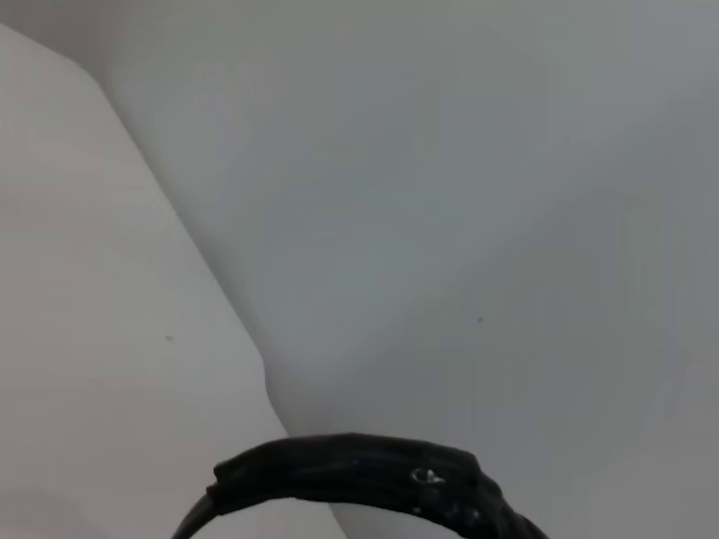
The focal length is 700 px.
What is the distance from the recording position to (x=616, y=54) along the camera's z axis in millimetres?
486

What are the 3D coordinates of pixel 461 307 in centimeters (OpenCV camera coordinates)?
(7.3, 2.7, 50.6)

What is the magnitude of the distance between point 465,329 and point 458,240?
6.7 cm

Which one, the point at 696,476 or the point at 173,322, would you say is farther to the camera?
the point at 173,322

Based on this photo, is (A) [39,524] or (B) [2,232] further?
(B) [2,232]

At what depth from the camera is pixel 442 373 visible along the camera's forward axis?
50.2cm

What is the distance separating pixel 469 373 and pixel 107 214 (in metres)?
0.32

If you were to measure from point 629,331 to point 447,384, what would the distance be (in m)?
0.13

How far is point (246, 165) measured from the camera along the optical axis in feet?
2.15

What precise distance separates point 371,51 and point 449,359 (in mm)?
276

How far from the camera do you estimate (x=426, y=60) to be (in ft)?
1.88

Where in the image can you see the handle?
[364, 474]

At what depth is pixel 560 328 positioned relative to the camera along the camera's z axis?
0.46 meters

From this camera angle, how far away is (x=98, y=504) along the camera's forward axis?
343 millimetres

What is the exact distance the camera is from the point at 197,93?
71.5 cm

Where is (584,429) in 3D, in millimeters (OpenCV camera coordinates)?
(141, 100, 442)

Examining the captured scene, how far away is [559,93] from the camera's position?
0.50 m

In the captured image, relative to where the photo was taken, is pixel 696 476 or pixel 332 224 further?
pixel 332 224
